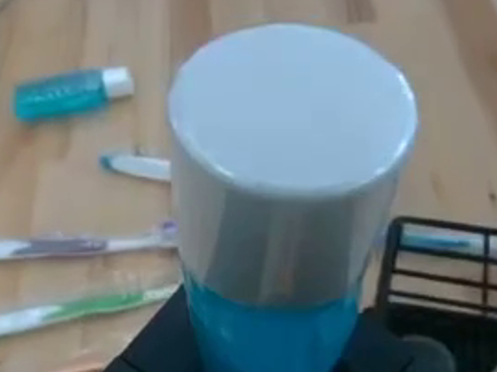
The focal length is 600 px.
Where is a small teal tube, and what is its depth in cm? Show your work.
Pixel: (69, 93)
Edges: (13, 105), (132, 82)
Apparent size = sqrt((132 - 13)**2 + (105 - 82)**2) = 121 px
True size ~ 9.2 cm
Depth = focal length * true size / apparent size = 600 * 9.2 / 121 = 45.6 cm
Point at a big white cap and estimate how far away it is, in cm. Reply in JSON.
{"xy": [289, 133], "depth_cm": 4.8}
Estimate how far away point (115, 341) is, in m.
0.342
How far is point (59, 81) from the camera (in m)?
0.455
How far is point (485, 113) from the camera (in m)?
0.401
